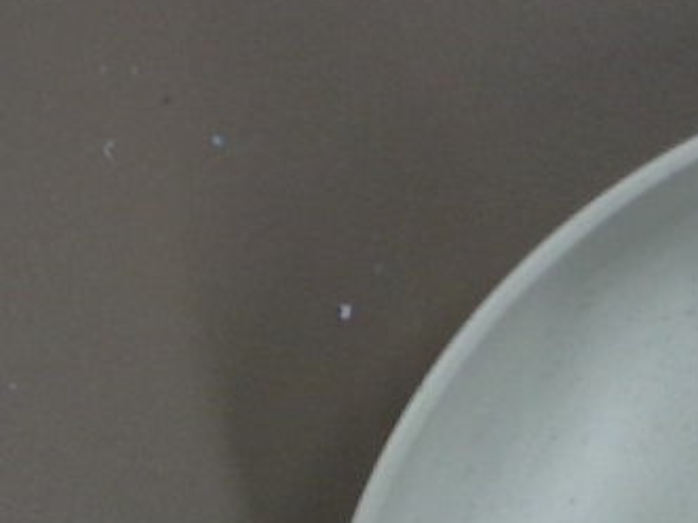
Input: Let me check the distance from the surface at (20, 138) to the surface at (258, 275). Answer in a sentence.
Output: In the real scene, the surface at (20, 138) and the surface at (258, 275) are separated by 0.045 metres, point to point.
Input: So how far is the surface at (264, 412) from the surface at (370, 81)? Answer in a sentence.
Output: A straight line from the surface at (264, 412) to the surface at (370, 81) would be 0.058 metres long.
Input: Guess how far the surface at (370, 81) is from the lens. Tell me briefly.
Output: The depth of the surface at (370, 81) is 0.161 metres.
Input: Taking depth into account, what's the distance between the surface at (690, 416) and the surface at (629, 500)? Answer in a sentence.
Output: The vector from the surface at (690, 416) to the surface at (629, 500) has a length of 0.017 metres.
